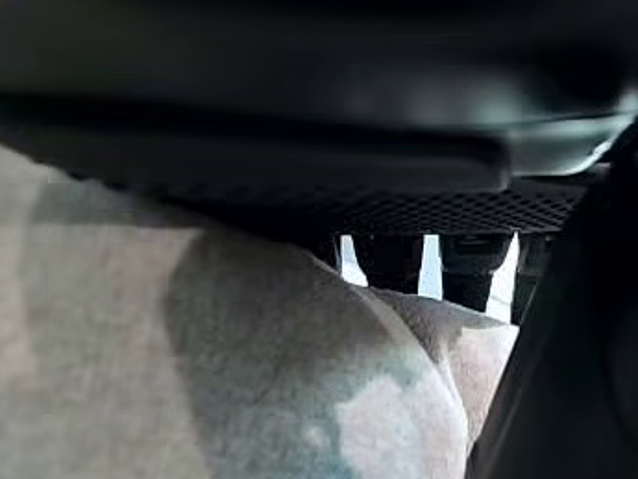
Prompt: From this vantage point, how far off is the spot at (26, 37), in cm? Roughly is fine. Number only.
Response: 6

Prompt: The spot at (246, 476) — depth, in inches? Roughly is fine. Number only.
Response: 3

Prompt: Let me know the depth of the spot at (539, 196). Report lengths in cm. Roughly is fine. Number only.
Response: 8

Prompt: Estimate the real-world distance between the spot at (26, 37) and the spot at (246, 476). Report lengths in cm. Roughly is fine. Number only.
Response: 6

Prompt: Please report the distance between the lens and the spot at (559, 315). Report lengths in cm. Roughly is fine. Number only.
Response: 6

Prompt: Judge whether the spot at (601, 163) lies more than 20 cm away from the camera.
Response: No

